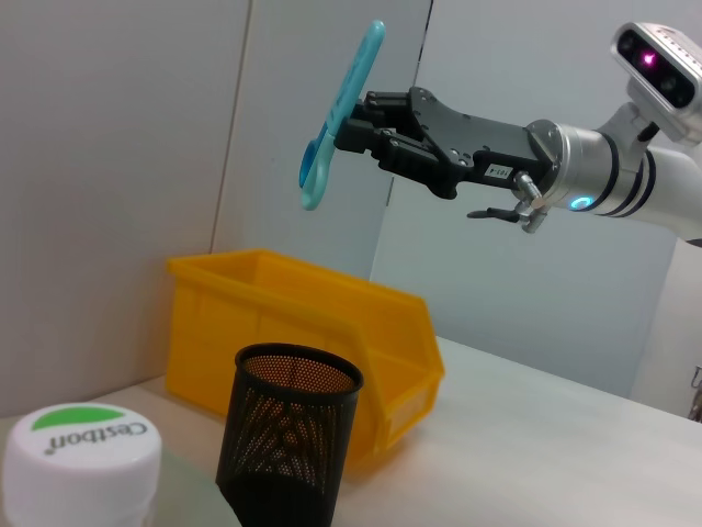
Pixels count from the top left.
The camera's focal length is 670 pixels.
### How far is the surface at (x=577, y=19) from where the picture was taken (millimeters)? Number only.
873

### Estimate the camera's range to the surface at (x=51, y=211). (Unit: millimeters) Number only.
460

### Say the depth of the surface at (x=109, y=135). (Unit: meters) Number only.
0.486

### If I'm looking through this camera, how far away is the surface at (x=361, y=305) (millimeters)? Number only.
623

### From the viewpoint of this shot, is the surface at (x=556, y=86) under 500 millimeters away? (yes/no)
No.

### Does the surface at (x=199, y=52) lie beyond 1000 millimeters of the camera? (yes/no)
No.

